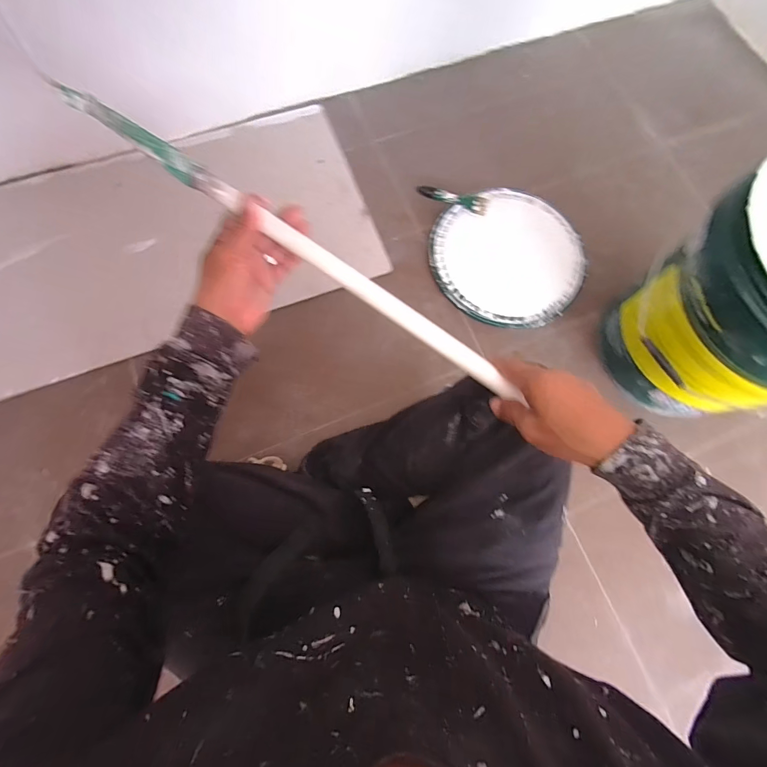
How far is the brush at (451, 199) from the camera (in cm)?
75.7
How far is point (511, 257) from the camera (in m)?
0.748
